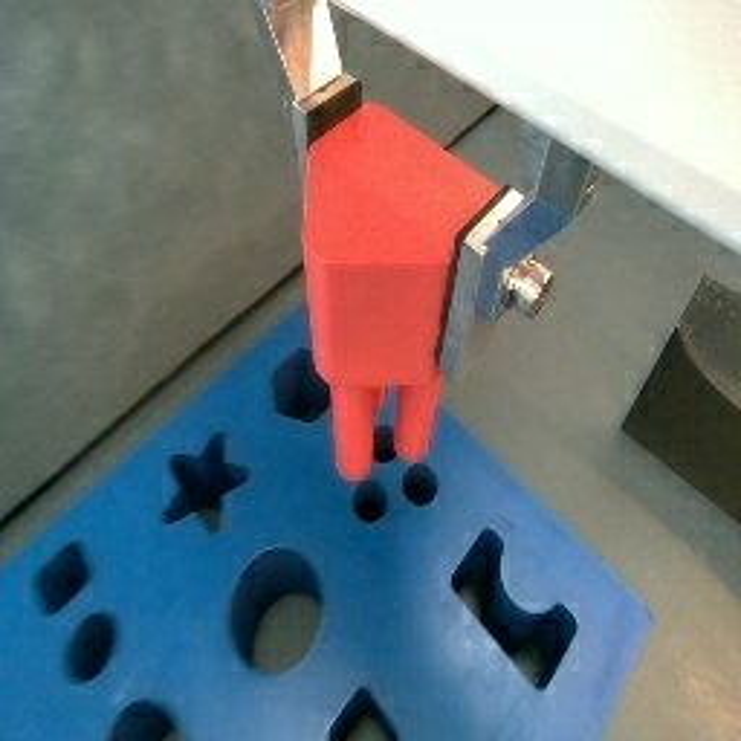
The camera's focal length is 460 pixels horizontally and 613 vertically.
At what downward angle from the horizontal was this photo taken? 50°.
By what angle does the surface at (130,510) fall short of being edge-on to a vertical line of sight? 89°.
